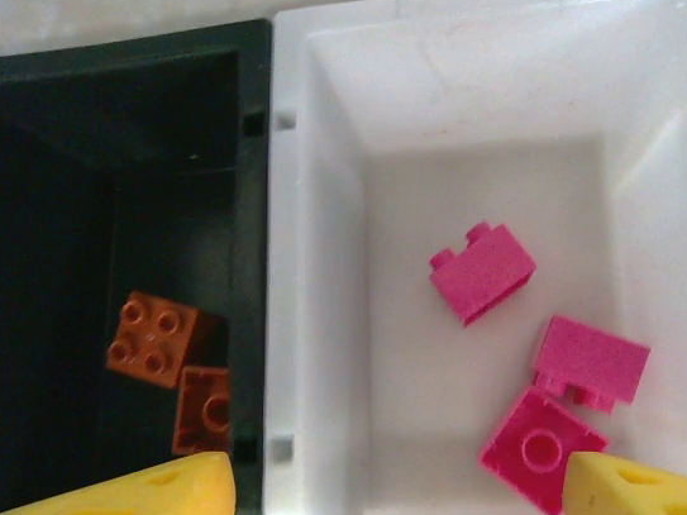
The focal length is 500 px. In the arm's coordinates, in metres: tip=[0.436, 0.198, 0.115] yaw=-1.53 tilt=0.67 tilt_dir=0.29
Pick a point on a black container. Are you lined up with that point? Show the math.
Black container: at (68, 171)
Spot straight below the gripper: (447, 432)
Error right in the image ≈ -0.152 m
Error up in the image ≈ 0.105 m
Image right, in the arm's axes = (cos(yaw), sin(yaw)) = (cos(-1.53), sin(-1.53)) = (0.041, -0.999)
Image up, in the arm's axes = (-sin(yaw), cos(yaw)) = (0.999, 0.041)
Move = error right × image right + error up × image up = -0.152 × (0.041, -0.999) + 0.105 × (0.999, 0.041) = (0.099, 0.156) m
New position = tip + move = (0.436, 0.198) + (0.099, 0.156) = (0.535, 0.354) m
Length of the move = √(0.099² + 0.156²) = 0.185 m
Lined up (within 0.02 m)? 0.185 ≥ 0.02, so no
